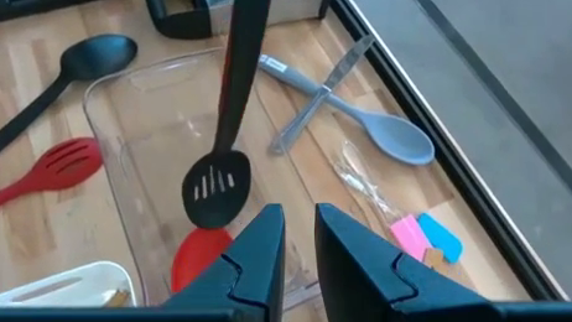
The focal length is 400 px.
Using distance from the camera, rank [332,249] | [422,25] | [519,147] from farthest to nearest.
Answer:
[422,25]
[519,147]
[332,249]

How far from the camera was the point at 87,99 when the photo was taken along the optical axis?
1.557 feet

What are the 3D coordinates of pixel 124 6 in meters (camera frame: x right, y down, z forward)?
(-0.228, -0.218, 0.555)

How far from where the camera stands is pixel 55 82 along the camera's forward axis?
1.542 ft

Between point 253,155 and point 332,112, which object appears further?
point 332,112

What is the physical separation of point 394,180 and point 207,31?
313 mm

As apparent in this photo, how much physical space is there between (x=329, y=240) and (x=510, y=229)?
464 mm

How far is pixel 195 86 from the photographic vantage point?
51.6 centimetres

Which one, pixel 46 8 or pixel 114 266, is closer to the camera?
pixel 114 266

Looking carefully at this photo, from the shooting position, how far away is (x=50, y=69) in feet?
1.61

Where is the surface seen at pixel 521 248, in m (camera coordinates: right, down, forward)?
(0.268, 0.099, 0.469)

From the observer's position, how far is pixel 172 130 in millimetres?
482

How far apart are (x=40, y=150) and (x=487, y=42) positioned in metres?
1.96

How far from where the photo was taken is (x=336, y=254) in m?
0.09

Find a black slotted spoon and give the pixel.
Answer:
(214, 183)

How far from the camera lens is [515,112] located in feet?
5.67

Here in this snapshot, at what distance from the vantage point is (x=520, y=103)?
175.4 cm

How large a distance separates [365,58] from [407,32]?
1.39 meters
